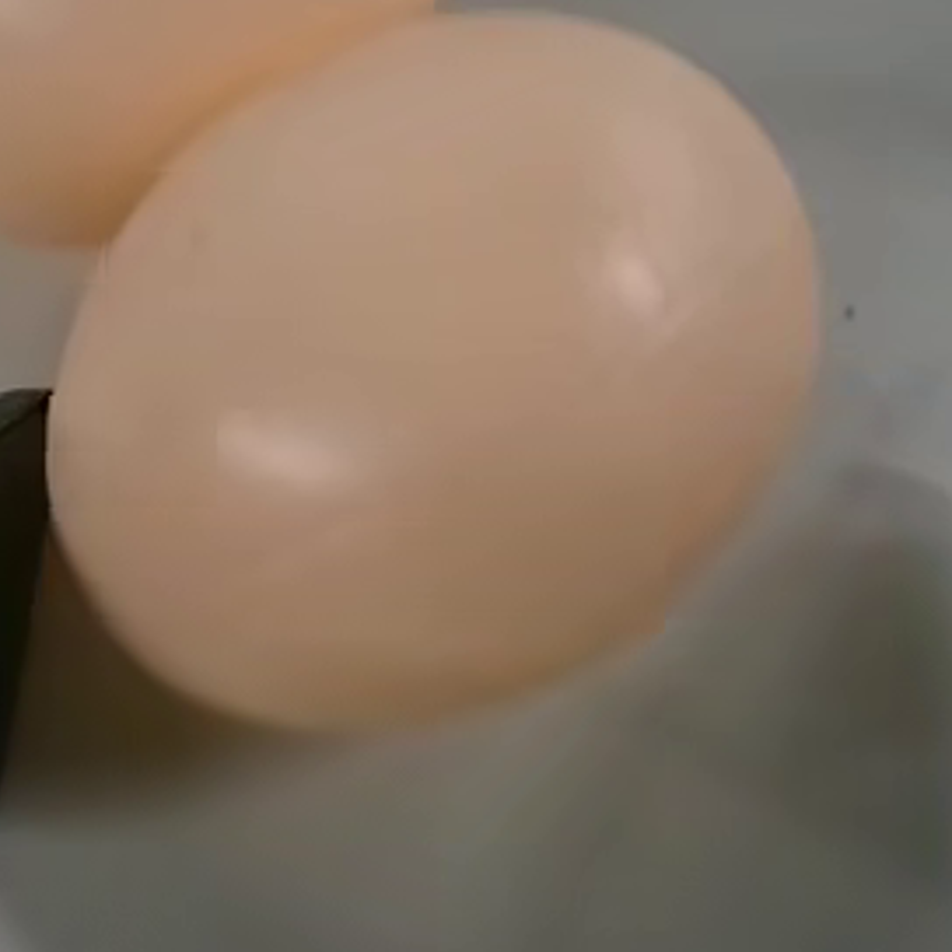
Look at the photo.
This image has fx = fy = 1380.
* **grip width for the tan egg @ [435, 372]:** 4.7 cm.
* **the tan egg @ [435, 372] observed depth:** 7.0 cm.
